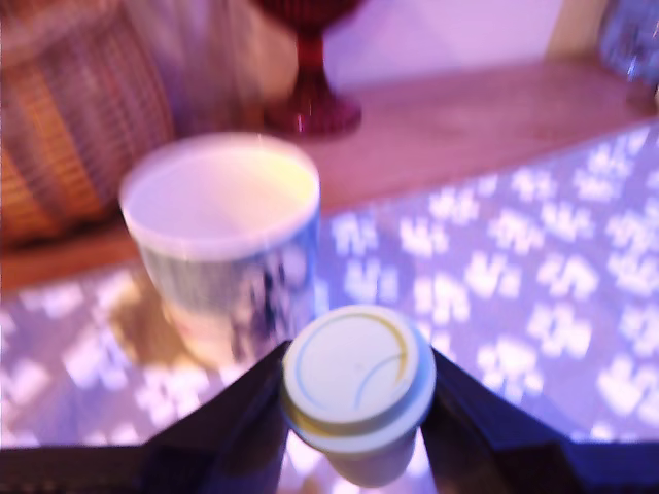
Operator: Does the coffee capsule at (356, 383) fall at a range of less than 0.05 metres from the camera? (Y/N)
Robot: N.
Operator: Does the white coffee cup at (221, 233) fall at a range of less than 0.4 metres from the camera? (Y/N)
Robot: Y.
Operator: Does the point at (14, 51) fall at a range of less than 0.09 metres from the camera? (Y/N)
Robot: N.
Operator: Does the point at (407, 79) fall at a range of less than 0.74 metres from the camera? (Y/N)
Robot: Y.
